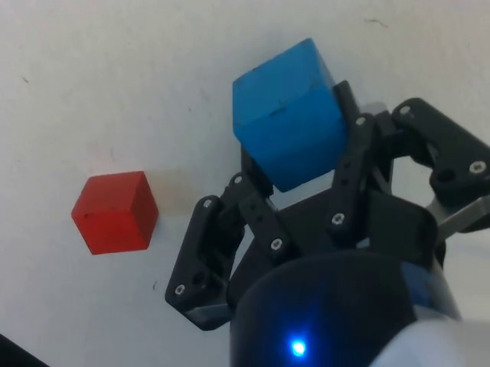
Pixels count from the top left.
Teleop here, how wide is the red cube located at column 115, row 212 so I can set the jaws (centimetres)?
7.4 cm
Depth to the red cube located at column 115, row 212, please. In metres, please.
0.367 m
